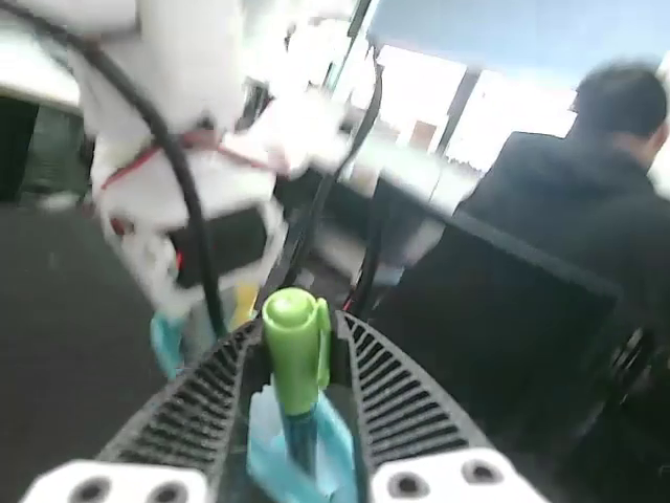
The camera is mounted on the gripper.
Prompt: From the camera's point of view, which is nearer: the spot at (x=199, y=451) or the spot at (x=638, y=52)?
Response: spot at (x=199, y=451)

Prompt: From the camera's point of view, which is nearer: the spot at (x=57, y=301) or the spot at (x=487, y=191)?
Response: spot at (x=57, y=301)

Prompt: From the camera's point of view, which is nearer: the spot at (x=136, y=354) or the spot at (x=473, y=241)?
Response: spot at (x=136, y=354)

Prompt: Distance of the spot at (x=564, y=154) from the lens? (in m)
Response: 0.729

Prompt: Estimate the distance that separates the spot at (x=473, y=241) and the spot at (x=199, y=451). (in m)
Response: 0.711

